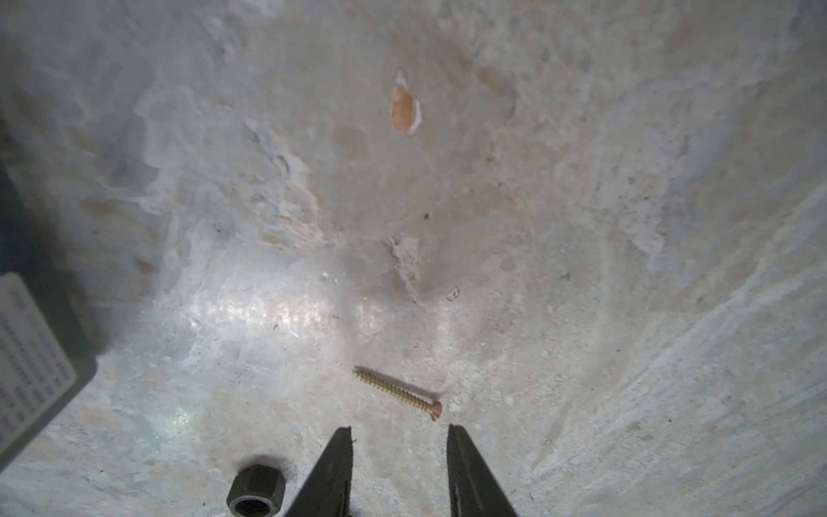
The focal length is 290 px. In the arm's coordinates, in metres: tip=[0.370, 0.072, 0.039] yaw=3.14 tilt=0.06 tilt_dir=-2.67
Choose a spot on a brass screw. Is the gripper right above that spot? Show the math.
Brass screw: at (399, 390)
Where the gripper would land: (392, 389)
Error right in the picture ≈ 0.003 m
Error up in the picture ≈ -0.002 m
Picture right, in the arm's axes = (cos(yaw), sin(yaw)) = (cos(3.14), sin(3.14)) = (-1.000, 0.002)
Picture up, in the arm's axes = (-sin(yaw), cos(yaw)) = (-0.002, -1.000)
Move = error right × picture right + error up × picture up = 0.003 × (-1.000, 0.002) + (-0.002) × (-0.002, -1.000) = (-0.003, 0.002) m
Goal = tip + move = (0.370, 0.072) + (-0.003, 0.002) = (0.367, 0.074) m
Length of the move = √((-0.003)² + 0.002²) = 0.004 m
Lined up (within 0.02 m)? 0.004 < 0.02, so yes
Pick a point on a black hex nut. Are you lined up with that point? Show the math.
Black hex nut: at (255, 492)
Where the gripper would land: (392, 389)
Error right in the picture ≈ -0.060 m
Error up in the picture ≈ -0.046 m
Picture right, in the arm's axes = (cos(yaw), sin(yaw)) = (cos(3.14), sin(3.14)) = (-1.000, 0.002)
Picture up, in the arm's axes = (-sin(yaw), cos(yaw)) = (-0.002, -1.000)
Move = error right × picture right + error up × picture up = -0.060 × (-1.000, 0.002) + (-0.046) × (-0.002, -1.000) = (0.060, 0.046) m
Goal = tip + move = (0.370, 0.072) + (0.060, 0.046) = (0.430, 0.118) m
Length of the move = √(0.060² + 0.046²) = 0.076 m
Lined up (within 0.02 m)? 0.076 ≥ 0.02, so no
